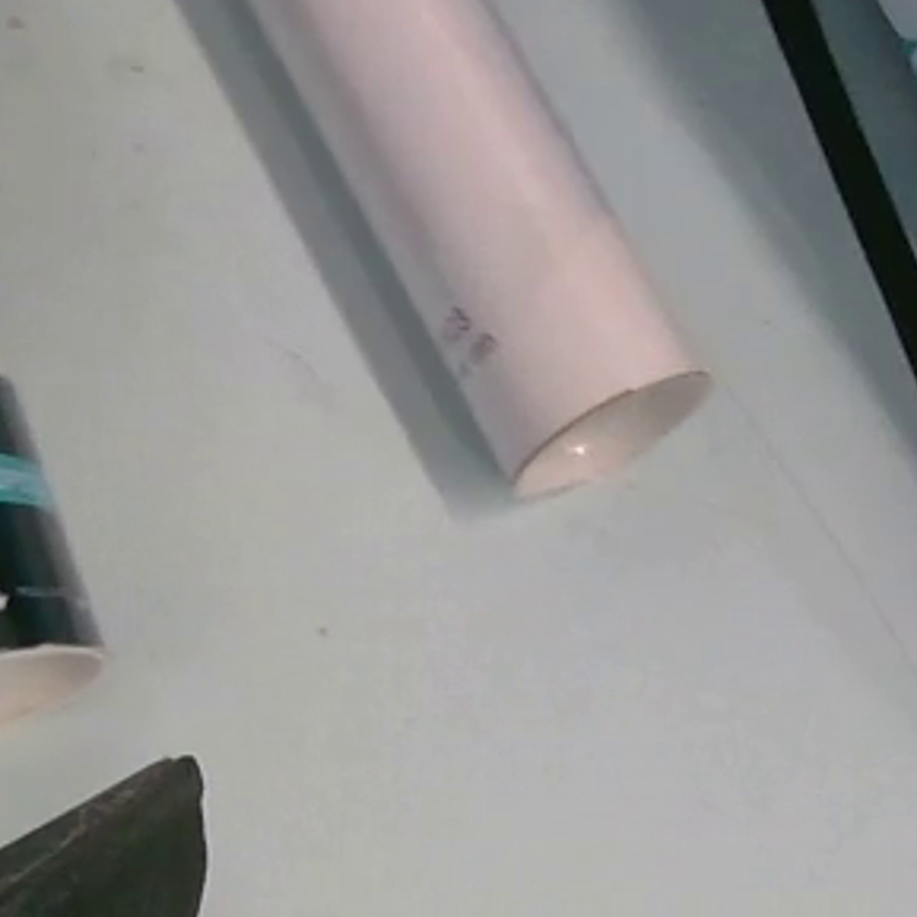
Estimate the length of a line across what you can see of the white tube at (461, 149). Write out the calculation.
Real size ≈ 6.1 cm
Edge pixels: (360, 206), (546, 103)
Apparent size = √((546 - 360)² + (206 - 103)²) = 213 px
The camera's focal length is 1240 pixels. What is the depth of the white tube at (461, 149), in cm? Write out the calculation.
Distance = focal length · real size / apparent size = 1240 · 6.1 / 213 = 35.5 cm
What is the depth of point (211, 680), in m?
0.348
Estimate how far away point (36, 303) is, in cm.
36.5
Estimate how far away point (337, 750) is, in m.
0.351
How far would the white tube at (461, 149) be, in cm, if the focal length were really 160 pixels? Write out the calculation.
Distance = focal length · real size / apparent size = 160 · 6.1 / 213 = 4.6 cm
